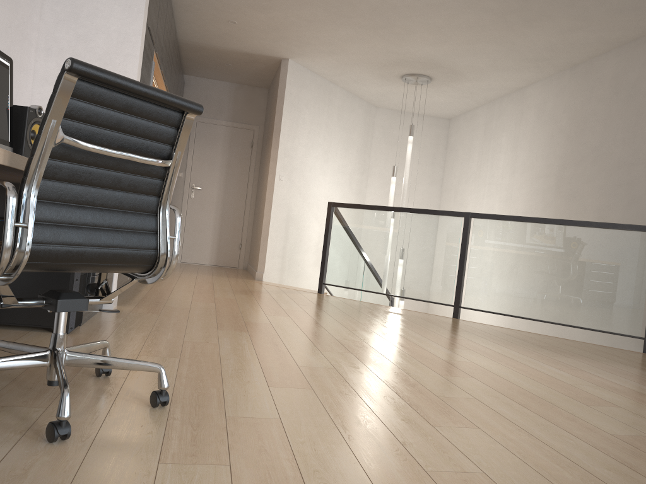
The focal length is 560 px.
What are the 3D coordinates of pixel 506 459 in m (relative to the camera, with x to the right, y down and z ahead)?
(0.57, 0.67, 1.73)

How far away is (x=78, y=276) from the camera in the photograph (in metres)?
2.74

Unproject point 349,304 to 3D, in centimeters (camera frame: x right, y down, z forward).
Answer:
(26, 60, 536)

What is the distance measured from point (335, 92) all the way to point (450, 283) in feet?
11.6

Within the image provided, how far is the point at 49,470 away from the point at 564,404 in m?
2.09

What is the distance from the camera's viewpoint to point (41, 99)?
11.3ft

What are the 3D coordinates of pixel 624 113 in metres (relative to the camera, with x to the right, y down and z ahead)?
(2.73, -1.16, 5.05)

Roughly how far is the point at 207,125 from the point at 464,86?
11.9ft

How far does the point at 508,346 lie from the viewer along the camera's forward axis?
12.8 ft

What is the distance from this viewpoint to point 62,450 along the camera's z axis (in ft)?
4.66

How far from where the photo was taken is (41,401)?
1759 mm

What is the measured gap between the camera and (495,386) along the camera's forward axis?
2671 mm

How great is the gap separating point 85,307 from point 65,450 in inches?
18.4

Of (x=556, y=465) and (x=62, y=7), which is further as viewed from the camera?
(x=62, y=7)

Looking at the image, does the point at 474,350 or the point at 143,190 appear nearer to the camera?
the point at 143,190

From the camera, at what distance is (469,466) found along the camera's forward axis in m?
1.63

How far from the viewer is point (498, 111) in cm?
736

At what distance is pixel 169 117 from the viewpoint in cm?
173

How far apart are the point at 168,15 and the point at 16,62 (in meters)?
2.15

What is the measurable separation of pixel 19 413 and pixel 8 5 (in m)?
2.30

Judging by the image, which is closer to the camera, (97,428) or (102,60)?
(97,428)

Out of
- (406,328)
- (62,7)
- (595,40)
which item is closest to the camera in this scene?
(62,7)

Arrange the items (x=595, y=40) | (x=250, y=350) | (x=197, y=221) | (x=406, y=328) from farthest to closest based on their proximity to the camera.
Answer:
(x=197, y=221)
(x=595, y=40)
(x=406, y=328)
(x=250, y=350)
